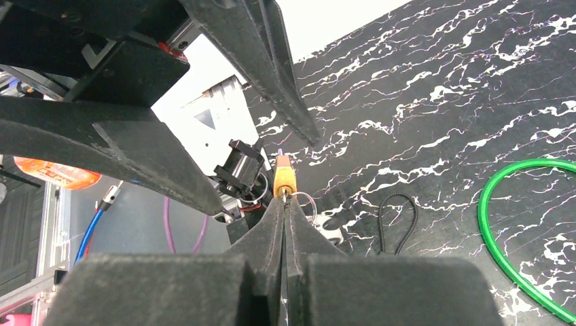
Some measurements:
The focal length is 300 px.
Let me know the depth of the surface at column 363, row 209. No need to be exact.

20 inches.

Where along the depth axis is the surface at column 207, row 248, counting from the camera? No need to be exact.

22 inches.

How do the surface at column 369, row 20 and the surface at column 227, row 152 compare, which is closer to the camera?

The surface at column 227, row 152.

